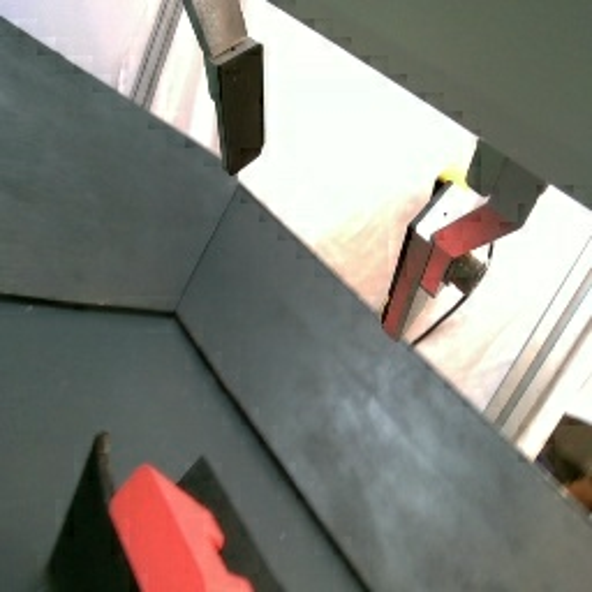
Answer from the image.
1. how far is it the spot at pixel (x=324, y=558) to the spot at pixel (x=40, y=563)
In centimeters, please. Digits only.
23.5
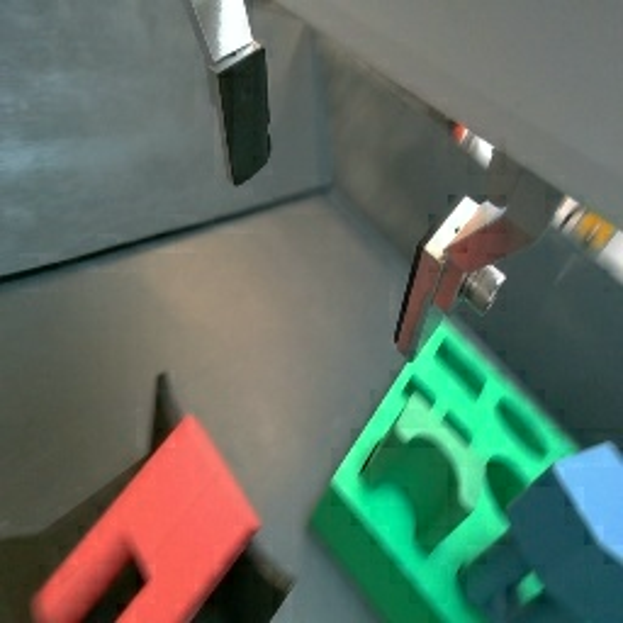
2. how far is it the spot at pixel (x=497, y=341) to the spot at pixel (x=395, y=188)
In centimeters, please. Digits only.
21.8
